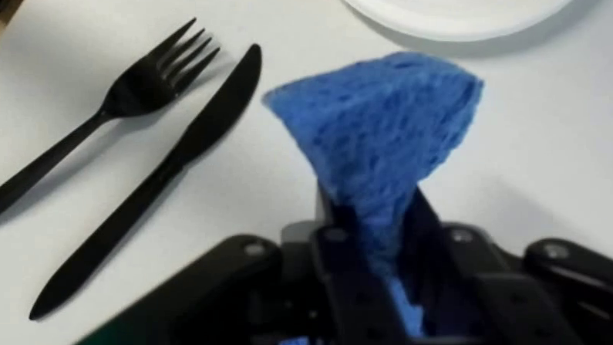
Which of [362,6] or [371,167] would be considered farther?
[362,6]

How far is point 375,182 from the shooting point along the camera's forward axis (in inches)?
5.66

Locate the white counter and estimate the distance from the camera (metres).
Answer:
(573,141), 0.267 metres

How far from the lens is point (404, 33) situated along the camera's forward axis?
25.0cm

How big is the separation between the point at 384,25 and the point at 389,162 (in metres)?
0.125

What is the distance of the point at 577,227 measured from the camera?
0.269m

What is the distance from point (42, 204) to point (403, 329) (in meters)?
0.211

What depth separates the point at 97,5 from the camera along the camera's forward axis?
251mm

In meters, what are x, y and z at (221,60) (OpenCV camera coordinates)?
(-0.039, -0.051, 0.255)

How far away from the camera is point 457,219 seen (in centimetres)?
26.5

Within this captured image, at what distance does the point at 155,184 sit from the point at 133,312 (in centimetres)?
15.7

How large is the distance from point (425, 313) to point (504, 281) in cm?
4.1

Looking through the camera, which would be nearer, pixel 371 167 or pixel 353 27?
pixel 371 167

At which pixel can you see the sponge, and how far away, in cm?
[376, 117], 14.0 cm

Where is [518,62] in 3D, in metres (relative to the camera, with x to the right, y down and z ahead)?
(0.095, -0.050, 0.263)

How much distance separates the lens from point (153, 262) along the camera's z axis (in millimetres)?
257

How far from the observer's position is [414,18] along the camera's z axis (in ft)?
0.818

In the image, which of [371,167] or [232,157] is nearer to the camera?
[371,167]

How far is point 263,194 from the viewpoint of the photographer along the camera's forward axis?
259 mm
